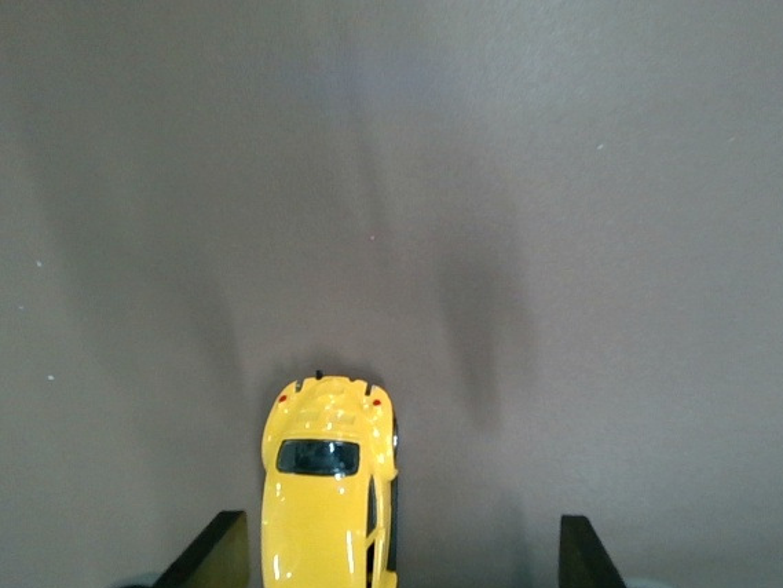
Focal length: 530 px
left or right of the gripper, the car at pixel (328, 517)?
Left
